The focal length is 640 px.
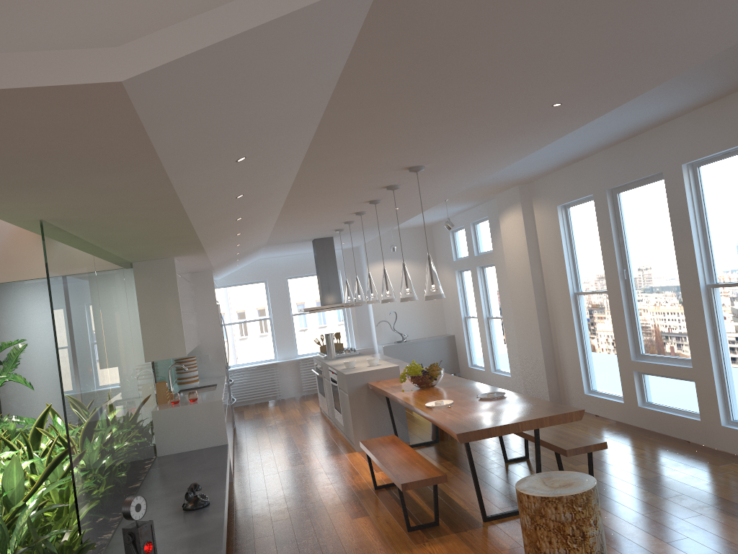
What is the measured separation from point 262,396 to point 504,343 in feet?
14.9

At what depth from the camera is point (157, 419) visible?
6.18 metres

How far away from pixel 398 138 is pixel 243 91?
5.56 feet

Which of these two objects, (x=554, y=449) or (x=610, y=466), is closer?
(x=554, y=449)

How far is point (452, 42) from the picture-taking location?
2.38 m

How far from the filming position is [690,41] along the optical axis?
2.75m

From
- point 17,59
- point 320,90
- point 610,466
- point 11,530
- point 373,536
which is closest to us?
point 17,59

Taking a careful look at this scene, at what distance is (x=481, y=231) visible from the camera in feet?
31.5

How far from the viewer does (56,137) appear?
2020mm

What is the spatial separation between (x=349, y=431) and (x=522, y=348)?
103 inches

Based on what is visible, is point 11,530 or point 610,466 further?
point 610,466

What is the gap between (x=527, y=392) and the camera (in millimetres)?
8308

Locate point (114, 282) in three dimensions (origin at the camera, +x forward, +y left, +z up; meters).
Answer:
(5.21, 2.07, -0.04)

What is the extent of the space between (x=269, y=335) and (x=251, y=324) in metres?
0.38

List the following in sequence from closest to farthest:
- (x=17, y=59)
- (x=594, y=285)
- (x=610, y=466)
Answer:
(x=17, y=59)
(x=610, y=466)
(x=594, y=285)

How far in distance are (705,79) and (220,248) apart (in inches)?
179

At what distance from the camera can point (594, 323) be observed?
22.7 feet

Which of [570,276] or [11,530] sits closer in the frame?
[11,530]

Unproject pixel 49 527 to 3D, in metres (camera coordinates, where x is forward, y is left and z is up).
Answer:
(3.50, 1.75, -1.37)

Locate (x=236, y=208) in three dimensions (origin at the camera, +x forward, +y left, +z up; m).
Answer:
(4.57, 0.95, 0.49)

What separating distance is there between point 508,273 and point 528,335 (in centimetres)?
87

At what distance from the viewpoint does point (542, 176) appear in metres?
7.34

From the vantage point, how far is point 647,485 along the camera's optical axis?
4.62 meters
